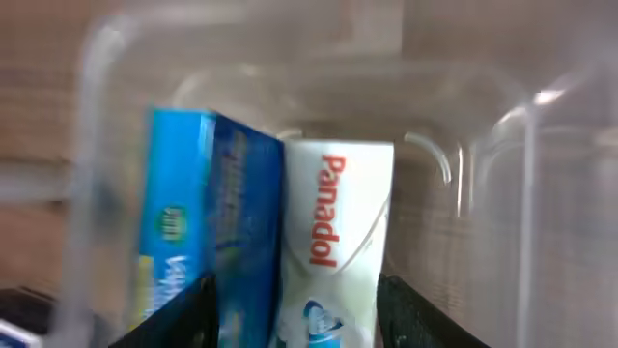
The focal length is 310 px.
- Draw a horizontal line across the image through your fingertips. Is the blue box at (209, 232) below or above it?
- above
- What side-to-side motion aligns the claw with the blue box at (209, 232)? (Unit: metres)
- left by 0.028 m
